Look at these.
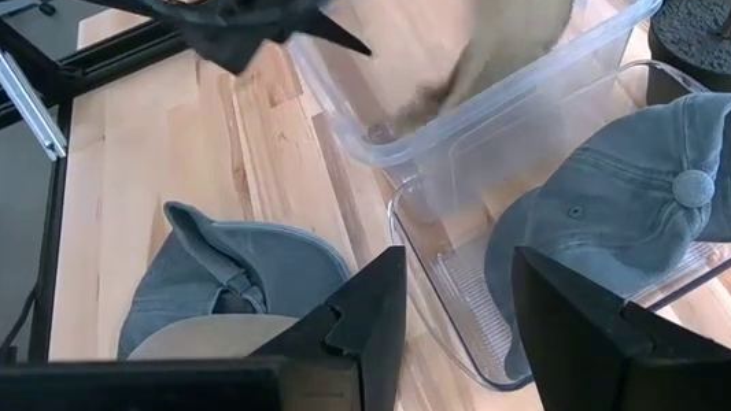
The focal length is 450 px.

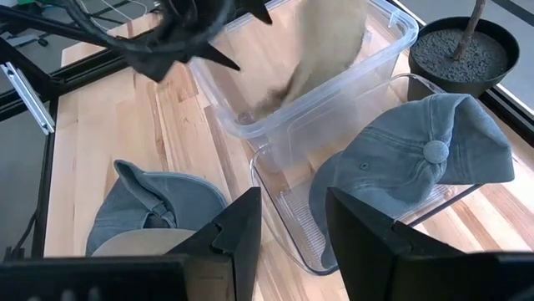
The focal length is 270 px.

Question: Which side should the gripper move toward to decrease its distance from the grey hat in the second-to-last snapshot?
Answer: right

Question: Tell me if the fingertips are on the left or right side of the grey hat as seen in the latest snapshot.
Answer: left

